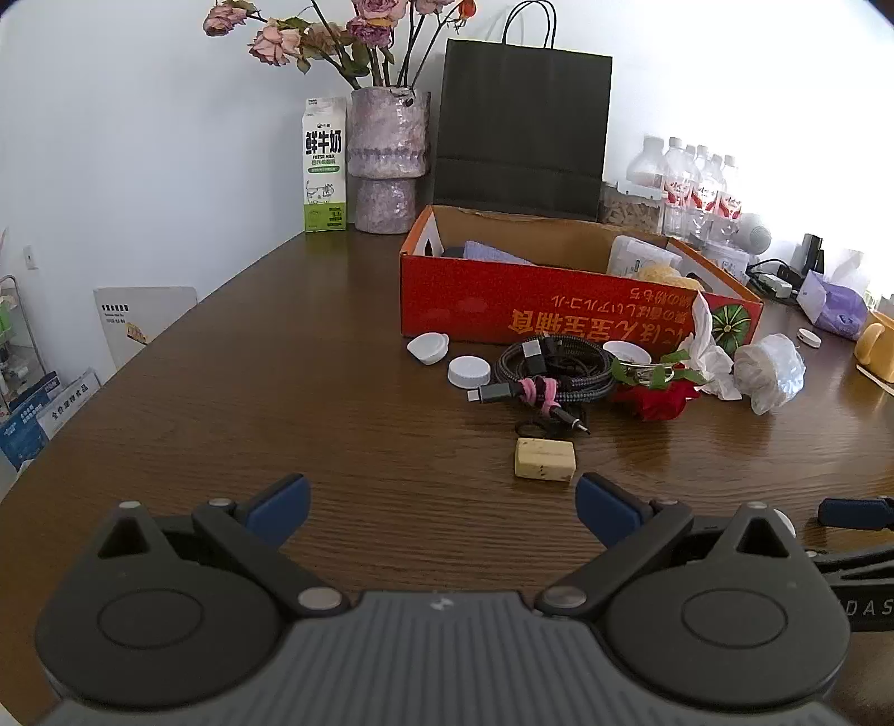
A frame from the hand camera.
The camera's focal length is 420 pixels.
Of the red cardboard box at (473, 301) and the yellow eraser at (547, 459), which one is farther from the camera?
the red cardboard box
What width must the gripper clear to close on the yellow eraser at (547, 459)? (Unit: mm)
~23 mm
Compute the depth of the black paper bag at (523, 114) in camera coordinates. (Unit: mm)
~524 mm
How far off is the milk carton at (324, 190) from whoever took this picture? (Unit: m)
~0.623 m
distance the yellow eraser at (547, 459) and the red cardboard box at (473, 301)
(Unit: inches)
~5.9 in
